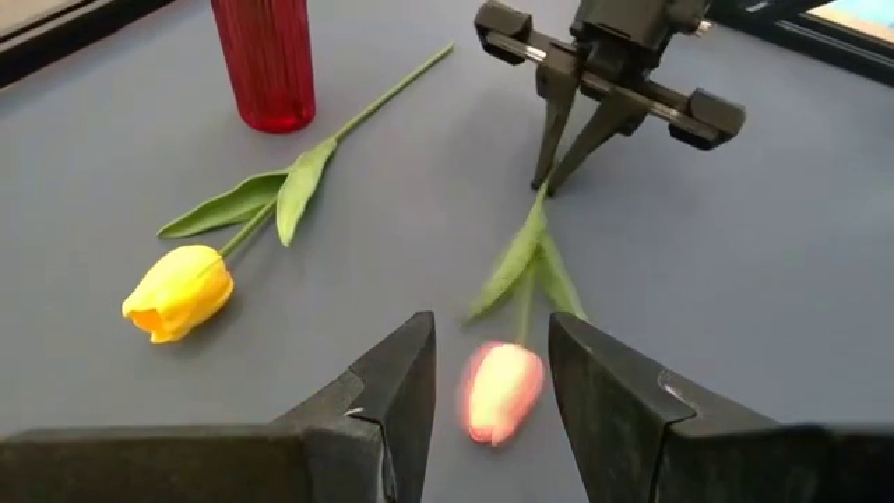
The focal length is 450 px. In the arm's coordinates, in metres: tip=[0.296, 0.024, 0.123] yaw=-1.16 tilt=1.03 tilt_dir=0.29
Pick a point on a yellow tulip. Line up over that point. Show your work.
Yellow tulip: at (185, 288)
Spot straight below the gripper: (419, 465)
Gap right in the image ≈ -0.113 m
Gap up in the image ≈ 0.060 m
Image right, in the arm's axes = (cos(yaw), sin(yaw)) = (cos(-1.16), sin(-1.16)) = (0.399, -0.917)
Image up, in the arm's axes = (-sin(yaw), cos(yaw)) = (0.917, 0.399)
Move = gap right × image right + gap up × image up = -0.113 × (0.399, -0.917) + 0.060 × (0.917, 0.399) = (0.010, 0.128) m
Goal = tip + move = (0.296, 0.024) + (0.010, 0.128) = (0.306, 0.152) m
Distance to move = √(0.010² + 0.128²) = 0.128 m
Lined up before moving (within 0.02 m)? 0.128 ≥ 0.02, so no
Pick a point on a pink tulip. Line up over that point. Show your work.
Pink tulip: at (504, 370)
Spot straight below the gripper: (419, 465)
Gap right in the image ≈ 0.036 m
Gap up in the image ≈ 0.039 m
Image right, in the arm's axes = (cos(yaw), sin(yaw)) = (cos(-1.16), sin(-1.16)) = (0.399, -0.917)
Image up, in the arm's axes = (-sin(yaw), cos(yaw)) = (0.917, 0.399)
Move = gap right × image right + gap up × image up = 0.036 × (0.399, -0.917) + 0.039 × (0.917, 0.399) = (0.050, -0.017) m
Goal = tip + move = (0.296, 0.024) + (0.050, -0.017) = (0.346, 0.007) m
Distance to move = √(0.050² + (-0.017)²) = 0.053 m
Lined up before moving (within 0.02 m)? 0.053 ≥ 0.02, so no
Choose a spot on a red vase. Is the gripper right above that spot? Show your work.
Red vase: at (261, 25)
Spot straight below the gripper: (419, 465)
Gap right in the image ≈ -0.111 m
Gap up in the image ≈ 0.204 m
Image right, in the arm's axes = (cos(yaw), sin(yaw)) = (cos(-1.16), sin(-1.16)) = (0.399, -0.917)
Image up, in the arm's axes = (-sin(yaw), cos(yaw)) = (0.917, 0.399)
Move = gap right × image right + gap up × image up = -0.111 × (0.399, -0.917) + 0.204 × (0.917, 0.399) = (0.143, 0.183) m
Goal = tip + move = (0.296, 0.024) + (0.143, 0.183) = (0.439, 0.207) m
Distance to move = √(0.143² + 0.183²) = 0.232 m
Lined up (within 0.02 m)? 0.232 ≥ 0.02, so no
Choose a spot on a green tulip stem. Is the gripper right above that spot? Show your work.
Green tulip stem: at (439, 56)
Spot straight below the gripper: (419, 465)
Gap right in the image ≈ -0.001 m
Gap up in the image ≈ 0.326 m
Image right, in the arm's axes = (cos(yaw), sin(yaw)) = (cos(-1.16), sin(-1.16)) = (0.399, -0.917)
Image up, in the arm's axes = (-sin(yaw), cos(yaw)) = (0.917, 0.399)
Move = gap right × image right + gap up × image up = -0.001 × (0.399, -0.917) + 0.326 × (0.917, 0.399) = (0.299, 0.131) m
Goal = tip + move = (0.296, 0.024) + (0.299, 0.131) = (0.595, 0.155) m
Distance to move = √(0.299² + 0.131²) = 0.326 m
Lined up (within 0.02 m)? 0.326 ≥ 0.02, so no
